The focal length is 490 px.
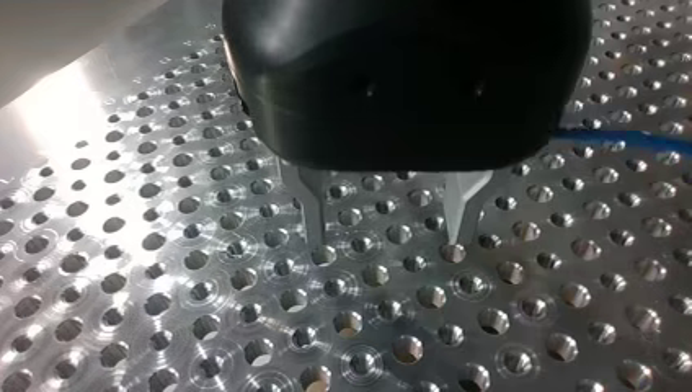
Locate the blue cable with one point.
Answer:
(629,139)

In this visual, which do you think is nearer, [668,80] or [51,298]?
[51,298]

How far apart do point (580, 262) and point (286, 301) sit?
99 mm

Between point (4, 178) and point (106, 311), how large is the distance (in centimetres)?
9.6

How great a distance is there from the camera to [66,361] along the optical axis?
153 millimetres

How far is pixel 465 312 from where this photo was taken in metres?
0.156

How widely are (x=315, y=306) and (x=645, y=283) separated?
4.17 inches

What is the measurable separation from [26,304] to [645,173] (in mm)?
229

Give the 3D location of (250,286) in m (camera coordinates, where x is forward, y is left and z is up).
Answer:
(0.168, 0.034, -0.025)

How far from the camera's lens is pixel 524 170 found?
0.196m

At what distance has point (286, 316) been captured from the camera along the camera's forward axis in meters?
0.159

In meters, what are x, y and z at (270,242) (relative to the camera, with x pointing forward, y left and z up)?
(0.180, 0.030, -0.011)

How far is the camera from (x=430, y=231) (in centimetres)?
17.9

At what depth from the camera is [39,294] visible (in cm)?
17.1

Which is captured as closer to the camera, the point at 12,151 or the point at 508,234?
the point at 508,234

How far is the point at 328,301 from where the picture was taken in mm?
162

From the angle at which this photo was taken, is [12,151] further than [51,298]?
Yes

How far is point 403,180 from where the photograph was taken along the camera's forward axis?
197mm
